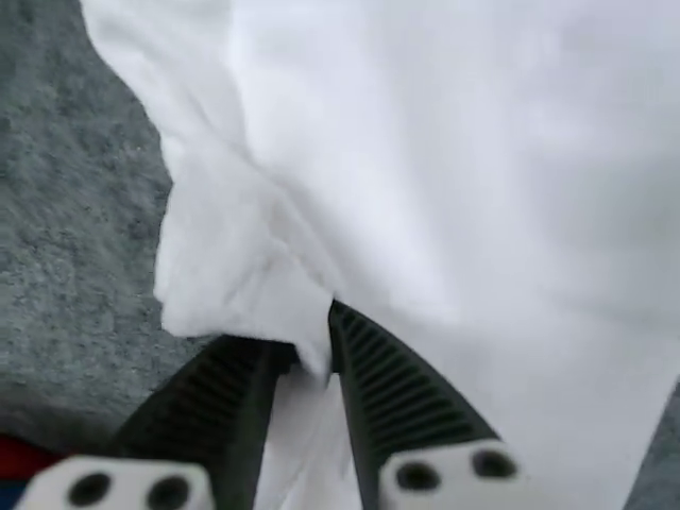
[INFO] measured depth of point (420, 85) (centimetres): 11
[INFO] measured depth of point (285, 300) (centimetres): 12
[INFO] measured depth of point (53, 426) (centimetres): 21
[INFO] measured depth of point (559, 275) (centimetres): 13
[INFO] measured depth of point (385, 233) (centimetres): 13
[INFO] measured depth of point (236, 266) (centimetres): 12
